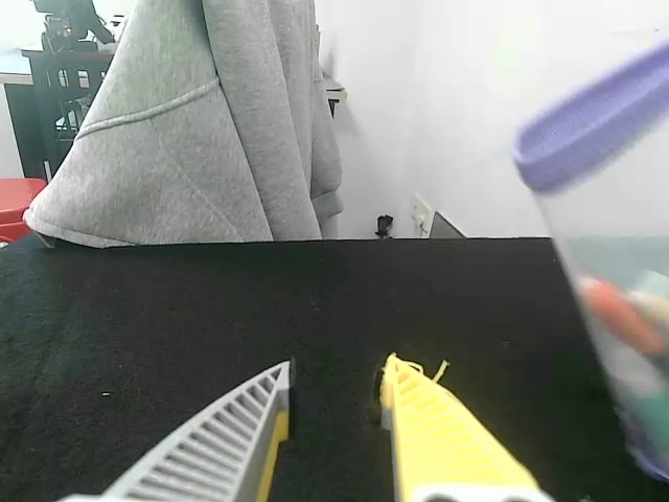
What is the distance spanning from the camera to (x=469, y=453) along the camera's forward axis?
9.0 centimetres

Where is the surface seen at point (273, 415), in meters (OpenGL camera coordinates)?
(-0.011, -0.038, -0.106)

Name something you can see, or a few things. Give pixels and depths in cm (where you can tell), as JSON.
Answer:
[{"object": "grey garment", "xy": [200, 116], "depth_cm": 44.6}, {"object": "white wall", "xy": [450, 105]}]

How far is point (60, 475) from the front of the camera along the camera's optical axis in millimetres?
258

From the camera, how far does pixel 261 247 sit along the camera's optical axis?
47.7 cm

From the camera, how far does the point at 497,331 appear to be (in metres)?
0.376

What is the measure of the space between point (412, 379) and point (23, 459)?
0.254 metres

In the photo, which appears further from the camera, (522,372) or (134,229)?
(134,229)

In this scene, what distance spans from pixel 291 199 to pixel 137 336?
0.251m

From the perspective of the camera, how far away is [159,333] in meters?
0.359

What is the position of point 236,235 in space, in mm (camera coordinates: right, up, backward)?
(-96, 11, -529)

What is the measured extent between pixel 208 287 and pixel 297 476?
199 millimetres

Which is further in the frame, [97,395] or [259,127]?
[259,127]

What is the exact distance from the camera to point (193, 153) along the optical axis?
0.458 meters

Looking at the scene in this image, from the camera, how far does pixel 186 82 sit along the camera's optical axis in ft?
1.423

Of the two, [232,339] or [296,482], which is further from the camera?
[232,339]

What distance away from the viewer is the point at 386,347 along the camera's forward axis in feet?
1.159

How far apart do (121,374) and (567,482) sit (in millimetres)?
278
